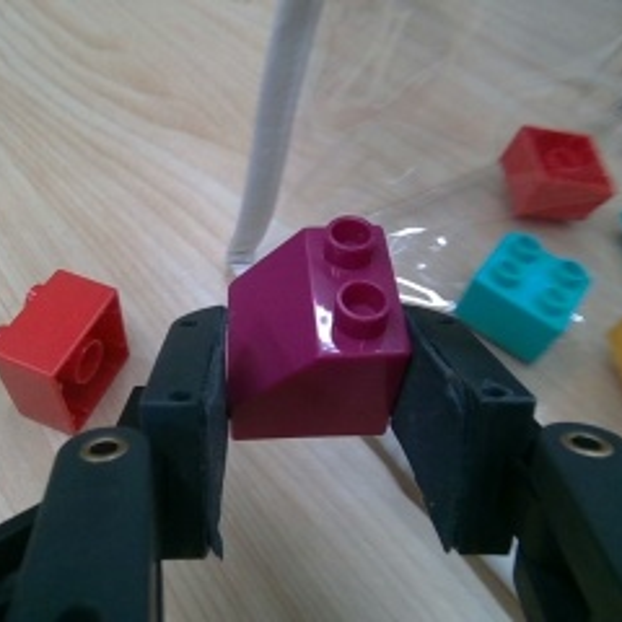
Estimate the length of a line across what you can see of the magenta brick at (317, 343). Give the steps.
Physical size ≈ 3.6 cm
Opposite edges: (313, 230), (321, 434)
Apparent size = √((321 − 313)² + (434 − 230)²) = 204 px
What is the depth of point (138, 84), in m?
0.276
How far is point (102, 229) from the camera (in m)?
0.211
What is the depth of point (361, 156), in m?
0.253
